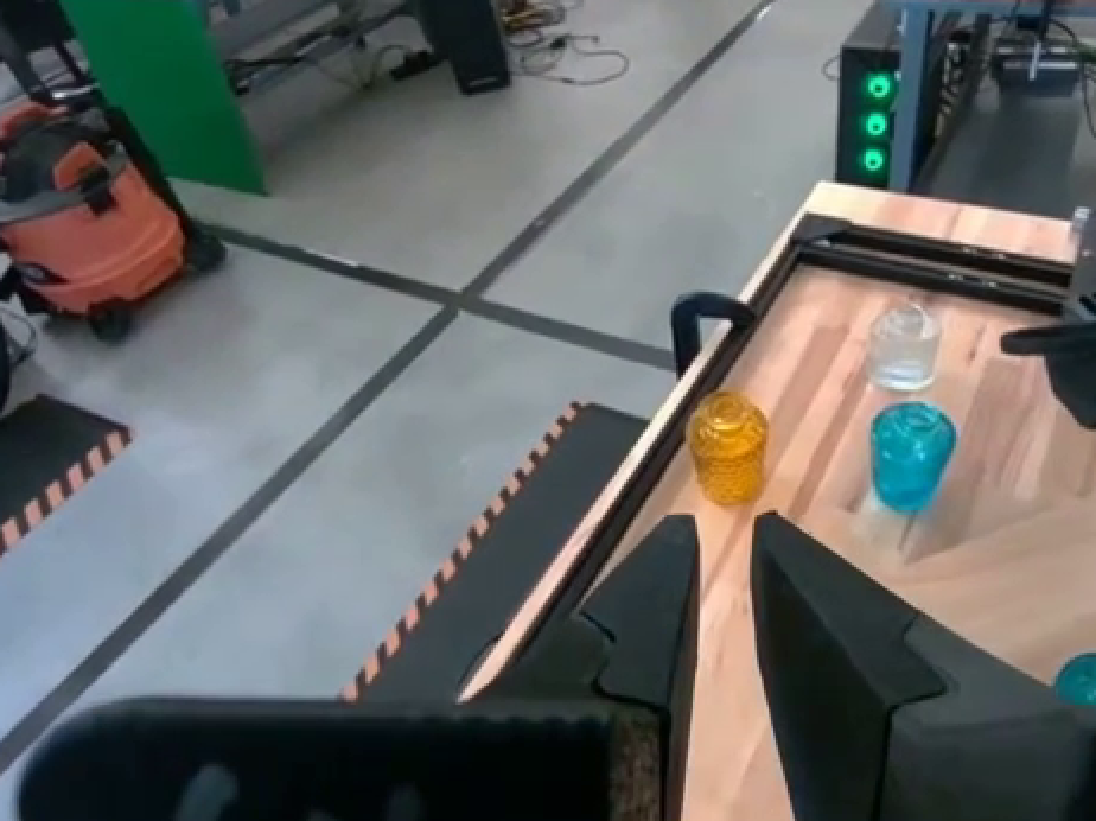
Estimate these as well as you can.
[request] Is the yellow vase's width bigger than 0.1 ft?
[reply] Yes
[request] Of the yellow vase and the orange shop vacuum at pixel 69,200, which one is farther from the camera? Answer in a sentence.
[reply] From the camera's viewpoint, the farther of the orange shop vacuum at pixel 69,200 and the yellow vase is the orange shop vacuum.
